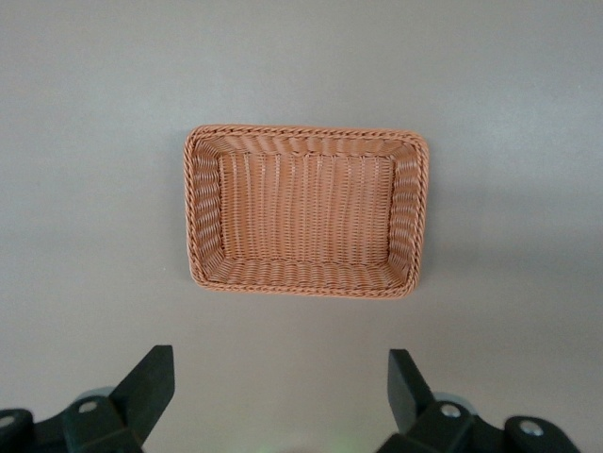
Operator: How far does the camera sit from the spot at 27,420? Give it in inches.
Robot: 4.2
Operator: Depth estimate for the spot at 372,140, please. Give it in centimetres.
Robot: 51.2
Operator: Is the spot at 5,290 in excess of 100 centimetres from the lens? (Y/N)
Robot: N
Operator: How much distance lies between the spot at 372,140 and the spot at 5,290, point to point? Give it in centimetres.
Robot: 68.2
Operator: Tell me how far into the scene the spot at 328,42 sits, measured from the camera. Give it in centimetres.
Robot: 53.7
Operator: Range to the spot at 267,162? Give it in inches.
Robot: 22.6
